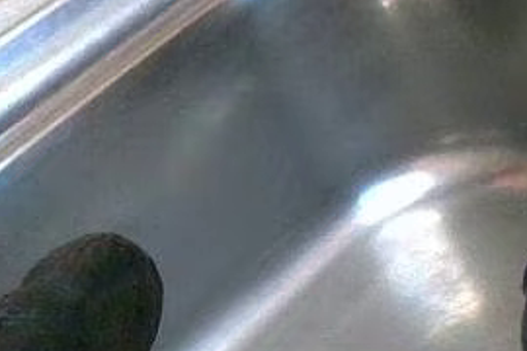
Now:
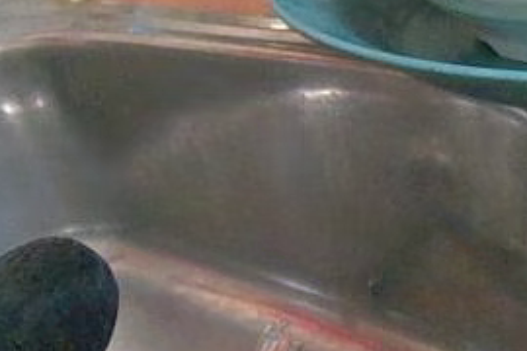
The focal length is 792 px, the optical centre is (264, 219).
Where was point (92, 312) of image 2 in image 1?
on the gripper
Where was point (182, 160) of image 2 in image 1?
out of view
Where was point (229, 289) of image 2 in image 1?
out of view
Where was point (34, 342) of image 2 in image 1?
on the gripper
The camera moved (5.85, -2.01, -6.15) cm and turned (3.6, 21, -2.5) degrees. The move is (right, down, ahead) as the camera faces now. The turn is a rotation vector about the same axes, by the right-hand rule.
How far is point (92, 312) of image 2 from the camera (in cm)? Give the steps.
Match in image 1: it moves with the camera, so can't triangulate
Estimated depth ~ 9.5 cm
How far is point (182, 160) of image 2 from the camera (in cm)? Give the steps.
Match in image 1: out of view, so can't triangulate
Estimated depth ~ 41.9 cm
